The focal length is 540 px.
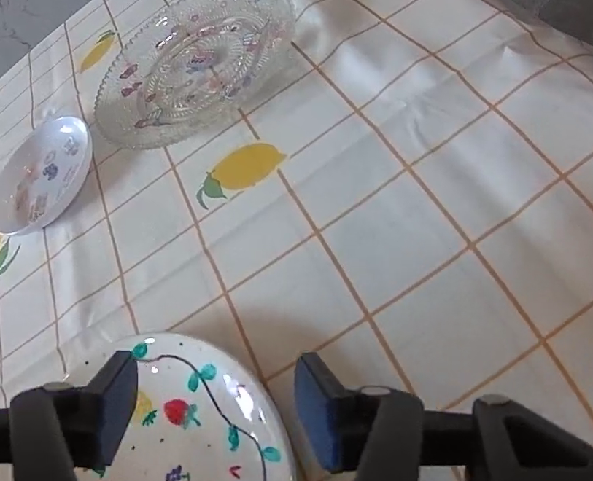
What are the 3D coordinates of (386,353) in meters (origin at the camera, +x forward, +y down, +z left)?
(0.196, 0.041, -0.033)

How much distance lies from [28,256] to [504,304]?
0.898 ft

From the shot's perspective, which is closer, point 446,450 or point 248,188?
point 446,450

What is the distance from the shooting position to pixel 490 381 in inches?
6.89

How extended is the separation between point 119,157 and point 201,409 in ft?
0.597

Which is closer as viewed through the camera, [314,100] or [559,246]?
[559,246]

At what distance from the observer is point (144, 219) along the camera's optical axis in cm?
28.5

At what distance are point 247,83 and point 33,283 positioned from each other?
0.173 meters

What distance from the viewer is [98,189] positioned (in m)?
0.316

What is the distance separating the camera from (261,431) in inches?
7.52

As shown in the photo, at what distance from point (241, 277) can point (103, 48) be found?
27.9 cm

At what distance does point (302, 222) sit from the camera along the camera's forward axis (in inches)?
9.44

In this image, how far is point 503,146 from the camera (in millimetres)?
216

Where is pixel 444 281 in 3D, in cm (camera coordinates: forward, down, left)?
(20.0, 1.5, -5.6)

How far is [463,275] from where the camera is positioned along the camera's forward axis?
198 millimetres

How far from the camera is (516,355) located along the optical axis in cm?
17.5

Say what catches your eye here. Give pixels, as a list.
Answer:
- clear glass plate [198, 65]

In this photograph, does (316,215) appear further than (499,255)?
Yes
